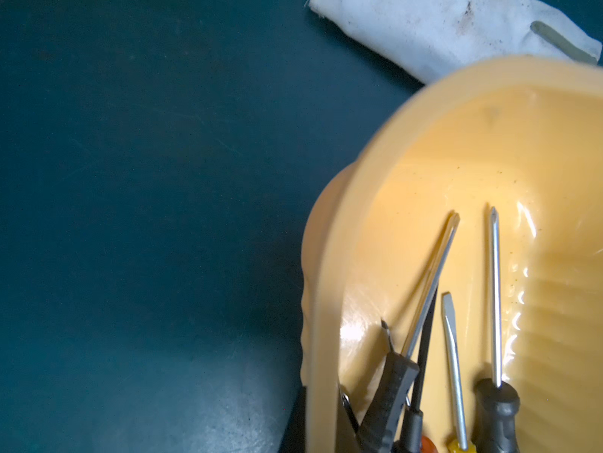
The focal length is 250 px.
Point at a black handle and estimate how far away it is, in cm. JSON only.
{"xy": [378, 428], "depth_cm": 10.4}
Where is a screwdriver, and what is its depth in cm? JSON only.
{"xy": [498, 398], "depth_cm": 13.0}
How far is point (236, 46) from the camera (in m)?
0.14
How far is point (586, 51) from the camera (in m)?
0.22
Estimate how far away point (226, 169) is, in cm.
13.9
